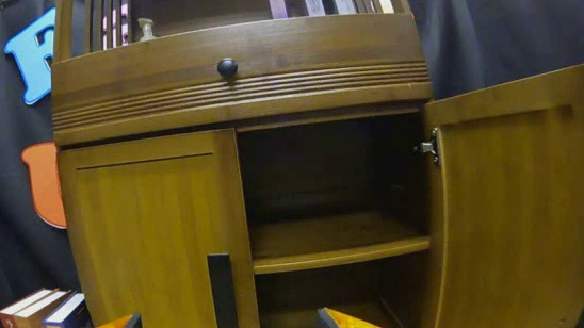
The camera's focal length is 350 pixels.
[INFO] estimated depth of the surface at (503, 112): 28.8 cm.
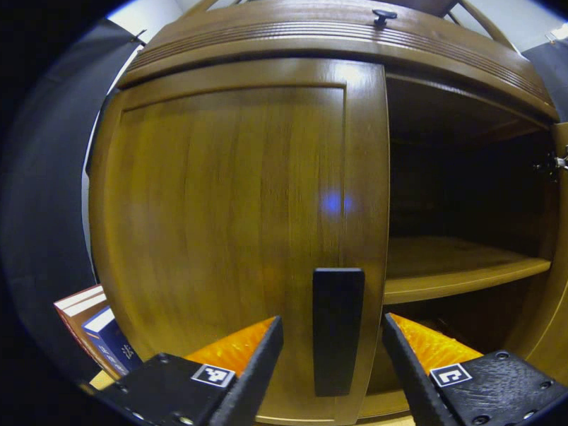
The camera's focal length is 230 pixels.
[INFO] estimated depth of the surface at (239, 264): 15.2 cm.
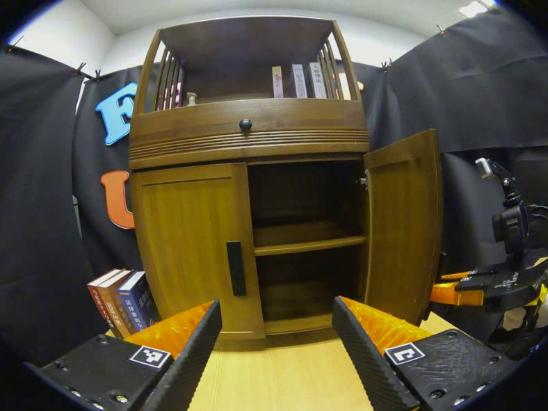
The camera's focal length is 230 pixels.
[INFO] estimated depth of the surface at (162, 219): 42.9 cm.
